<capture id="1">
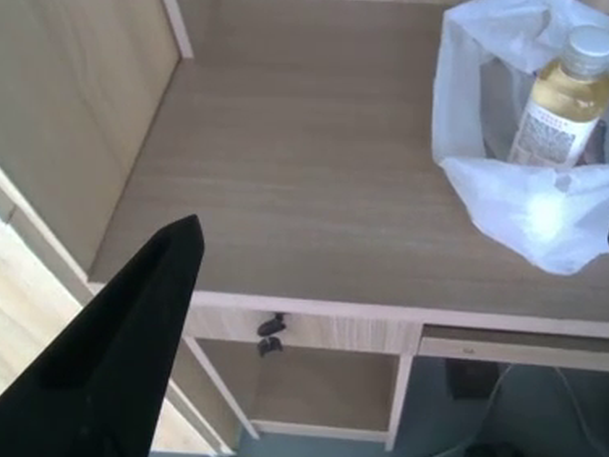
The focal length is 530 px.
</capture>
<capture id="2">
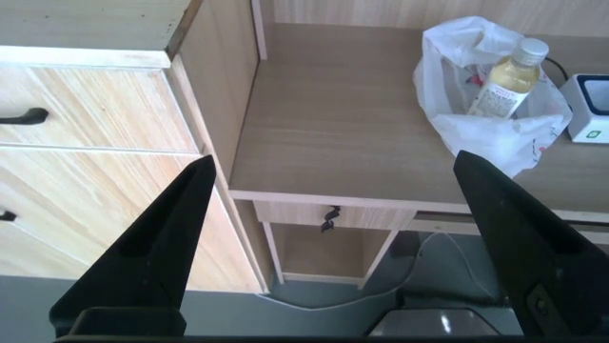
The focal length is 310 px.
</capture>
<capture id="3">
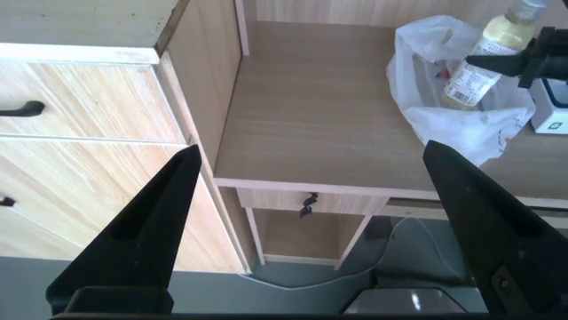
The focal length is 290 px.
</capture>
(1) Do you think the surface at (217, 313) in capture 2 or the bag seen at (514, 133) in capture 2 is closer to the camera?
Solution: Should be the bag seen at (514, 133) in capture 2.
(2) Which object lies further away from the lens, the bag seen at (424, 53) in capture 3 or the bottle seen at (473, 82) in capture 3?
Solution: The bag is more distant.
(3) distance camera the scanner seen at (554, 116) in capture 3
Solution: 530 mm or so.
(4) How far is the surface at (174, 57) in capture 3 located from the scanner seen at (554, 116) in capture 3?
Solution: ~643 mm
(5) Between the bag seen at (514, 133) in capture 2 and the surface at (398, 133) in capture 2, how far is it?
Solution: Best guess: 185 mm.
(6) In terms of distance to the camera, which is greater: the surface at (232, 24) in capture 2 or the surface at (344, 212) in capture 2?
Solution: That would be the surface at (344, 212) in capture 2.
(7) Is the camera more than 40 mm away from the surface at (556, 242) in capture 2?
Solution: yes
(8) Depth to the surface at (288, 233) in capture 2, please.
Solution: I'd estimate 1110 mm.
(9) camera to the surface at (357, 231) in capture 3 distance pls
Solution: 769 mm, roughly.
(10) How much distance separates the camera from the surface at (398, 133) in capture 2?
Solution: That's 578 mm.
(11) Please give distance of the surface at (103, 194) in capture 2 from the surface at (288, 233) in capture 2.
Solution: My estimate is 673 mm.
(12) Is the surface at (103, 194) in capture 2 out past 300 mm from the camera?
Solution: yes
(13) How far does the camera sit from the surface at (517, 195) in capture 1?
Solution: 430 mm from the camera.
